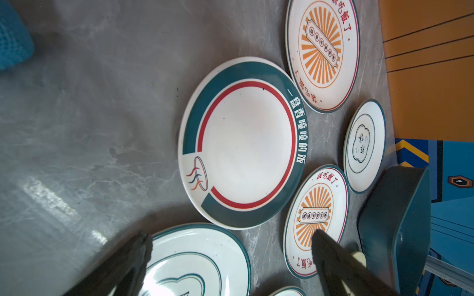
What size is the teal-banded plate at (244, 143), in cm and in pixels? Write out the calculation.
Physical size ≈ 17.7 cm
Edges: (234, 229), (252, 57)
Apparent size = √((252 − 234)² + (229 − 57)²) = 173 px
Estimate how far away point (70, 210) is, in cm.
12.5
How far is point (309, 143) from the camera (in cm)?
27.4
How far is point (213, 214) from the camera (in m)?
0.173
